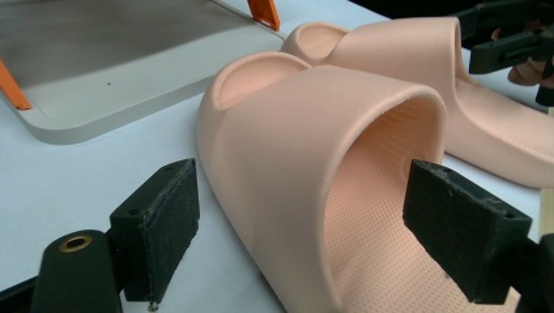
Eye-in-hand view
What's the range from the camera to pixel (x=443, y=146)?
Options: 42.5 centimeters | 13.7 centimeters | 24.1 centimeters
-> 13.7 centimeters
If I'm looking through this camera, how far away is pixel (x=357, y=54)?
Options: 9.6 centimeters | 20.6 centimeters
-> 20.6 centimeters
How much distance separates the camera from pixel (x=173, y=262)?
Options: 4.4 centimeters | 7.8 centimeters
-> 7.8 centimeters
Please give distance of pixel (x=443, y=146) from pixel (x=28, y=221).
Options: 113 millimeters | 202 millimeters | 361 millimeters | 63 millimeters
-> 202 millimeters
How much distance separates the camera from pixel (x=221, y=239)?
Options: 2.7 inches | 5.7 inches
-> 5.7 inches
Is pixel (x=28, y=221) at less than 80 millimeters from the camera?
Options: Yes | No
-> No
